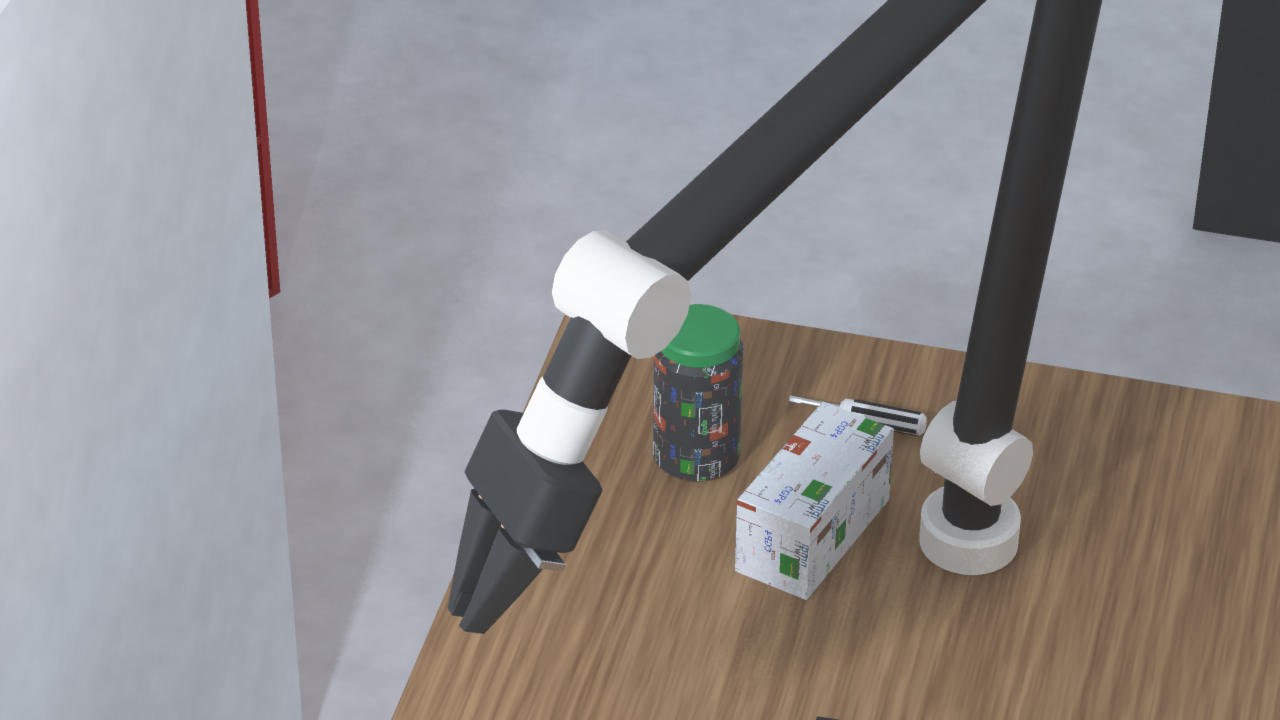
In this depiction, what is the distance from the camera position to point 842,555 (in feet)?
8.792

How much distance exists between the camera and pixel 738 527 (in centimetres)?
263.7

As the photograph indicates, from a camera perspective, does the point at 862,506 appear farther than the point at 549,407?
Yes

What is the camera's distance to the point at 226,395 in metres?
2.968

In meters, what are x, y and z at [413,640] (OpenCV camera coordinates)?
(-0.229, 0.283, 3.530)

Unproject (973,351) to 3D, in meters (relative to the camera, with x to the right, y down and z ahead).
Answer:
(0.245, -0.006, 2.572)

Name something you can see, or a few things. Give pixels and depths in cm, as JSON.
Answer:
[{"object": "jar", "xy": [699, 397], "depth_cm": 268.5}]

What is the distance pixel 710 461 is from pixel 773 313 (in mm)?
1224

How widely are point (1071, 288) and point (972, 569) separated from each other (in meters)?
1.366

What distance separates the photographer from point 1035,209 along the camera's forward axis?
98.14 inches

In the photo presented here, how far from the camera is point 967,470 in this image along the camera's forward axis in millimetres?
2605

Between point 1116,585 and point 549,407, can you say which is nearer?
point 549,407

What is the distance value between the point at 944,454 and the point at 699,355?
0.664 feet

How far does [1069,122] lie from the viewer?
8.074ft

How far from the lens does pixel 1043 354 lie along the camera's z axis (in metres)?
3.888

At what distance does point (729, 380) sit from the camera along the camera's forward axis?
268.7 centimetres

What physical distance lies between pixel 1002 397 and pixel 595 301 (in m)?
0.552

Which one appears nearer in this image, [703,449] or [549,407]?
[549,407]
